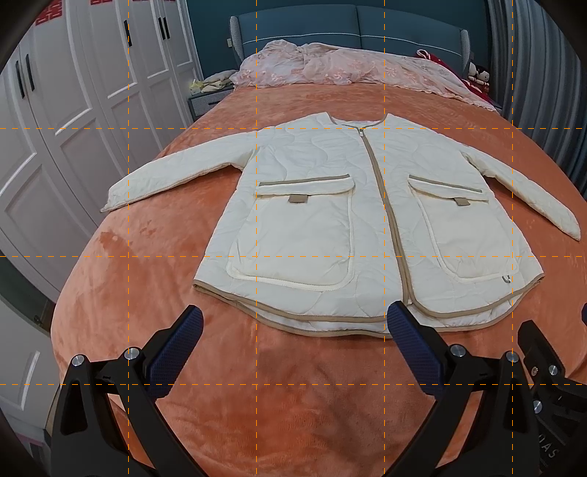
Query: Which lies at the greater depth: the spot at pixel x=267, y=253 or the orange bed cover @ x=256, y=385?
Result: The spot at pixel x=267, y=253.
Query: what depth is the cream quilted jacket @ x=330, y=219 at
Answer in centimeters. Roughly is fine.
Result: 30 cm.
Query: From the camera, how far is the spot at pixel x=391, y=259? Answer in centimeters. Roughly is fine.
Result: 25 cm.
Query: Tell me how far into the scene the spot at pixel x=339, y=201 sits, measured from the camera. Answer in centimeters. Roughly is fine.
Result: 32 cm.
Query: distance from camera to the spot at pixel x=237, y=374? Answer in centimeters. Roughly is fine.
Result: 20 cm.
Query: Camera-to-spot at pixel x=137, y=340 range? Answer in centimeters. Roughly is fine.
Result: 22 cm.
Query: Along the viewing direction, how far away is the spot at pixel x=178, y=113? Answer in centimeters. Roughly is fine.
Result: 142 cm.
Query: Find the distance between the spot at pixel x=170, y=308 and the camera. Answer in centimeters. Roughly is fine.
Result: 25 cm.
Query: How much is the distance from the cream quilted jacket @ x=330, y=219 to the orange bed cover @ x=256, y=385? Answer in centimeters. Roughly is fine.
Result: 22 cm.
